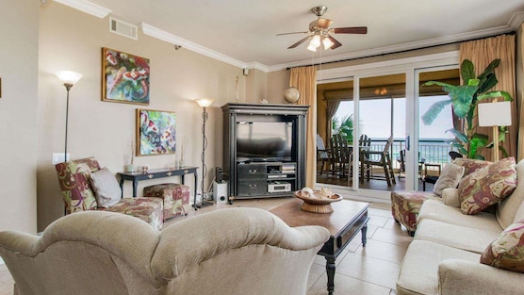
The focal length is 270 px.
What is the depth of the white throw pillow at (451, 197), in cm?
271.1
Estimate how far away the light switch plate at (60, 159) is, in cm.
292.6
